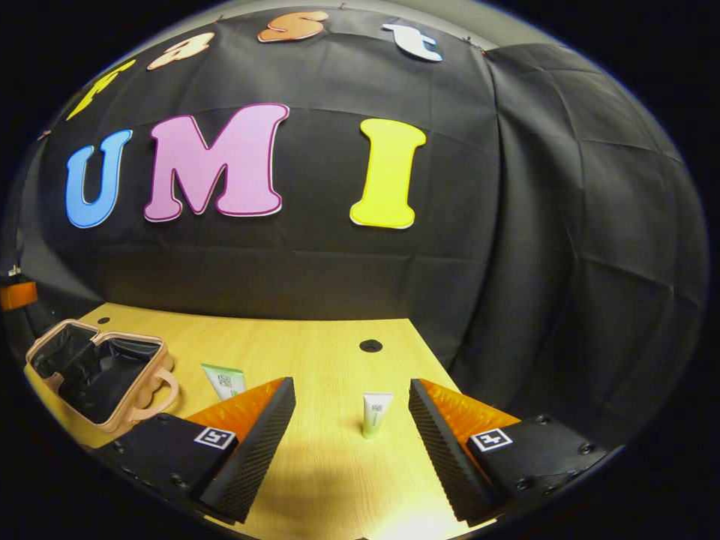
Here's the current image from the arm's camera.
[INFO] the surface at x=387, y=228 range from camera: 572mm
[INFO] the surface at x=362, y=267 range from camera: 595mm
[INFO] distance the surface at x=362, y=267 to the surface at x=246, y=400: 507mm
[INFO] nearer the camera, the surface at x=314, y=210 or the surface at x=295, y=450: the surface at x=295, y=450
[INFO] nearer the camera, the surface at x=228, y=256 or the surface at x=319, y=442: the surface at x=319, y=442
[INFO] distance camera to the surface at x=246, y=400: 100mm
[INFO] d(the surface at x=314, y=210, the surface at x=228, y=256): 241mm
